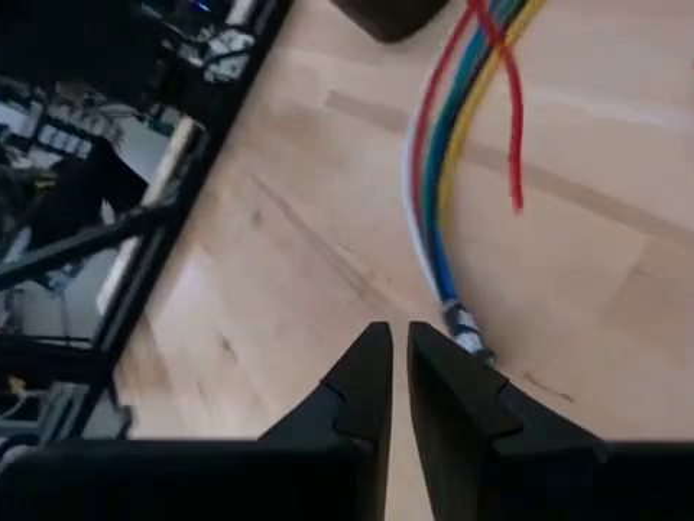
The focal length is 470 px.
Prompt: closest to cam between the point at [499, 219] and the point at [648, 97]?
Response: The point at [648, 97]

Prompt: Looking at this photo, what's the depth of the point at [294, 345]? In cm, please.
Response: 34.8 cm

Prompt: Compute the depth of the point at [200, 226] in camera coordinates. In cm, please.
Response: 53.6 cm

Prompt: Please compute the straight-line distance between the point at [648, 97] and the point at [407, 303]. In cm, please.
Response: 15.8 cm

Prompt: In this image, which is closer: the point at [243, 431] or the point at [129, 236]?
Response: The point at [243, 431]

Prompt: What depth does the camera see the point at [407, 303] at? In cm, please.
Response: 27.8 cm

